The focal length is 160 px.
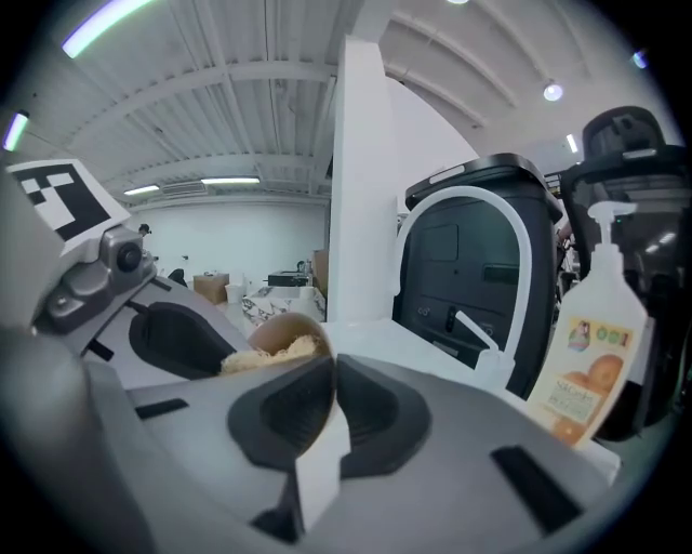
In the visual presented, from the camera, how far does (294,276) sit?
165.7 cm

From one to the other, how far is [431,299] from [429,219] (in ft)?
0.97

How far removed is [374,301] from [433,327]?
0.24 meters

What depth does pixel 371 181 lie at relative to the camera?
580 millimetres

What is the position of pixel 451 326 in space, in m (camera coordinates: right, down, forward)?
(0.370, 0.164, 0.453)

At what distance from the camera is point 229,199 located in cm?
325.7

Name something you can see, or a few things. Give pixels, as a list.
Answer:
- round grey pivot bolt [129,255]

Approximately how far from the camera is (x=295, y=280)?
1628 mm

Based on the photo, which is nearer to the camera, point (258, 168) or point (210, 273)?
point (258, 168)

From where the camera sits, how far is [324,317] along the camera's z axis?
0.91 m

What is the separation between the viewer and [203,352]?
3.68 inches

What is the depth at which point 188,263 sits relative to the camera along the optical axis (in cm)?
321.8

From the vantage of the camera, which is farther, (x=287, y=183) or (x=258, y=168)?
(x=287, y=183)

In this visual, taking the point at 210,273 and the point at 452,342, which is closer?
the point at 452,342

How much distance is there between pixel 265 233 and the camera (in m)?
3.57

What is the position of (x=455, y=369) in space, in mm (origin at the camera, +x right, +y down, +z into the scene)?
(256, 202, 278)

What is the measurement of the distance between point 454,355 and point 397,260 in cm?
41.8

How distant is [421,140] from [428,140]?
153mm
